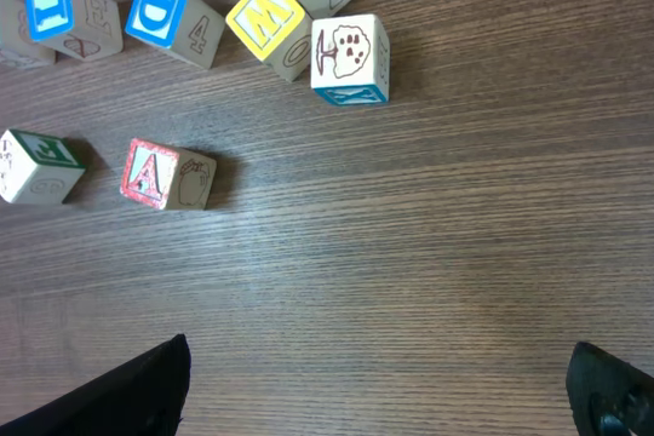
Question: Suppose you tipped the photo onto its side so its top edge faced right. Which of the white picture cube near 348,55 or the green-letter cube near 30,164 would sit nearer the left edge?
Answer: the green-letter cube

Question: Someone behind the camera is looking at the green-letter cube near 30,164. Which way should they turn their head to see the white picture cube near 348,55, left or right?
Answer: right

Question: If objects were handed over in order from the top of the image to the bottom, which of the white picture cube near 348,55 or the green-letter cube near 30,164 would be handed over last?
Answer: the green-letter cube

Question: From the camera's view, would pushing the green-letter cube near 30,164 on its right side make it slide toward the white picture cube near 348,55?
Answer: no

